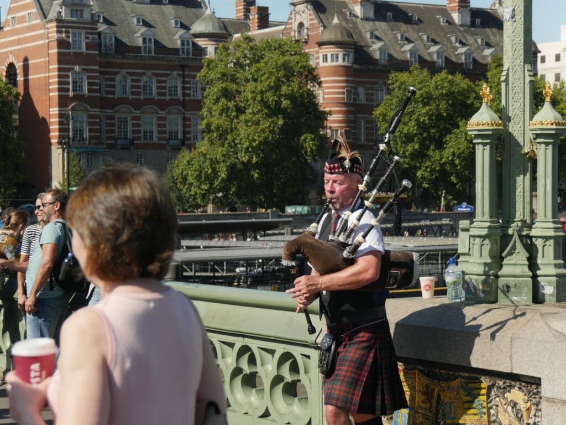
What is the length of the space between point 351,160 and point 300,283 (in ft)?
2.58

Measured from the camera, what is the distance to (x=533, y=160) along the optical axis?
2120 centimetres

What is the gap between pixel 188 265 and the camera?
159ft

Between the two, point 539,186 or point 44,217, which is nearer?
point 44,217

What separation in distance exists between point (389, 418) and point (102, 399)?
14.7 feet

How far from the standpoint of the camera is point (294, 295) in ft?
24.3

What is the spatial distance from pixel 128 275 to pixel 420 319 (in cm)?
380

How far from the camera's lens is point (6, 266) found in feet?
41.6

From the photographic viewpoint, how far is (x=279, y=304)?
28.4ft

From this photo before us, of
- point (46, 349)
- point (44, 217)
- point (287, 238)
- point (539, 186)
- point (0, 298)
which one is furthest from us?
point (287, 238)

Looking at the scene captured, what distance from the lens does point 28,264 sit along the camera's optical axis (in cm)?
1227

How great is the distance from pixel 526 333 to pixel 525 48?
13.2 m

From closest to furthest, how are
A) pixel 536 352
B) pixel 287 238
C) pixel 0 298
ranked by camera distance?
pixel 536 352 < pixel 0 298 < pixel 287 238

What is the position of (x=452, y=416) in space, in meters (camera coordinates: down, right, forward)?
(0.94, 0.78, 7.67)

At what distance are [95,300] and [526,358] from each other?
13.8 ft

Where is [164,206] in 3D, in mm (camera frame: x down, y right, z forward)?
(-16, -301, 4239)

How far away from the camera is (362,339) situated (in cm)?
732

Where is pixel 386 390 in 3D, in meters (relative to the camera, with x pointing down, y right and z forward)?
(0.78, 0.45, 7.32)

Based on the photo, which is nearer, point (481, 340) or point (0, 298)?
point (481, 340)

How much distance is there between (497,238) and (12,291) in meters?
8.45

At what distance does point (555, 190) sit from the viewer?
20985mm

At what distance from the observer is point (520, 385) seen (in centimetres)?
720

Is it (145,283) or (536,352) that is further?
(536,352)
